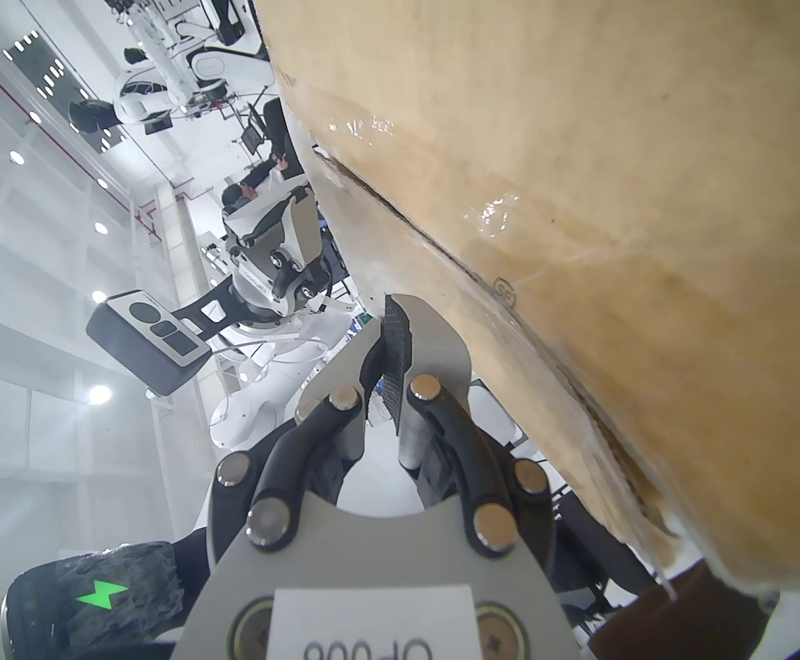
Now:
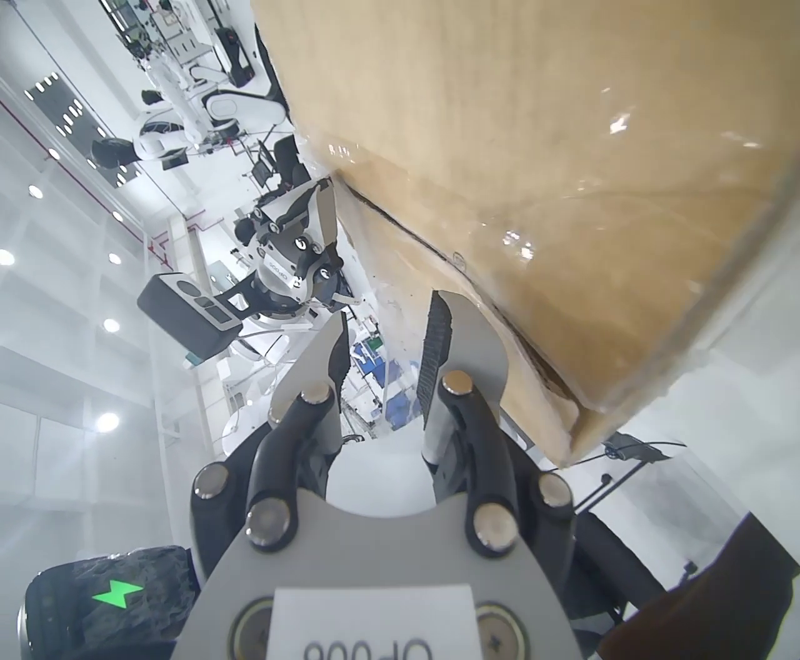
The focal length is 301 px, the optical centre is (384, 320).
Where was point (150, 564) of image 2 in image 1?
[135, 563]
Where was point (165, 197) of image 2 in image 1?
[151, 163]
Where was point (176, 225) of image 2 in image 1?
[163, 193]
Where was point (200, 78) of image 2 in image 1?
[187, 35]
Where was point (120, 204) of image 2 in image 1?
[104, 170]
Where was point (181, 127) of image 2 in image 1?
[164, 88]
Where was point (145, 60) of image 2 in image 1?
[125, 14]
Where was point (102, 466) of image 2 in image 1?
[95, 439]
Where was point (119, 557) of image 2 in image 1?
[104, 555]
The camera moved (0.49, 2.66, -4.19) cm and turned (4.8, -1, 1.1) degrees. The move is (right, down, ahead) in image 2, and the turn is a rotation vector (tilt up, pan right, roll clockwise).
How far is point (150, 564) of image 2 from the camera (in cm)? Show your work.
Same point in image 1: (135, 563)
Lens distortion: too large to triangulate
Estimated depth ≈ 43.4 cm
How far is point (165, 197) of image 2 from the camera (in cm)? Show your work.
Same point in image 1: (151, 163)
Lens distortion: too large to triangulate
Estimated depth ≈ 577.4 cm
